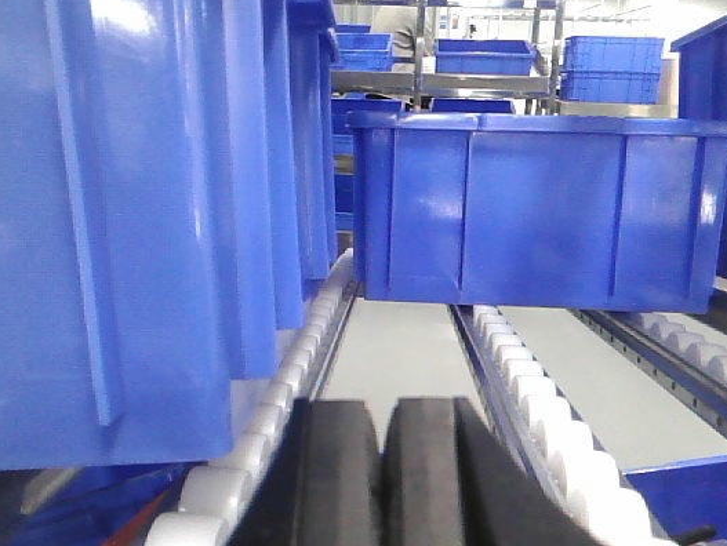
rollers in frame: true
